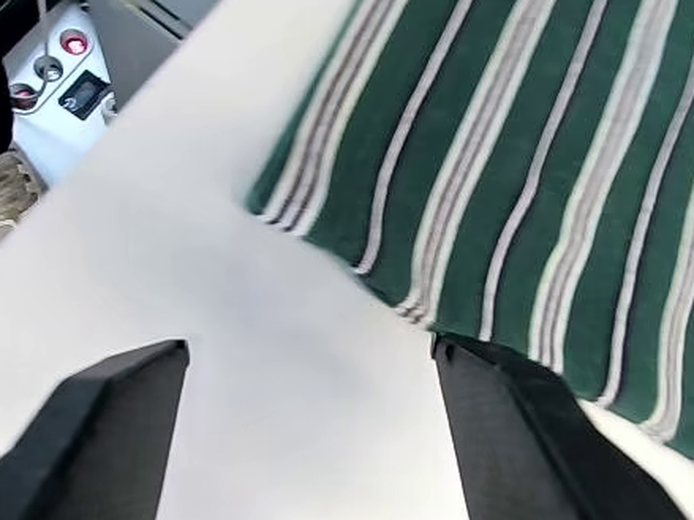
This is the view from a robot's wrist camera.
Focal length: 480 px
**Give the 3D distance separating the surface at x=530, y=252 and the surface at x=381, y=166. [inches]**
Best guess: 2.3 in.

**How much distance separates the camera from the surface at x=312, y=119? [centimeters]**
16.4 cm from the camera.

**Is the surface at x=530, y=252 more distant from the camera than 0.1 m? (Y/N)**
Y

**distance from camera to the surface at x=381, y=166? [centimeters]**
It's 16.5 cm away.

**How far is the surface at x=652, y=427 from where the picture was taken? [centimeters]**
16.7 cm, roughly.

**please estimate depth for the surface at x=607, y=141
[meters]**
Its depth is about 0.186 m.

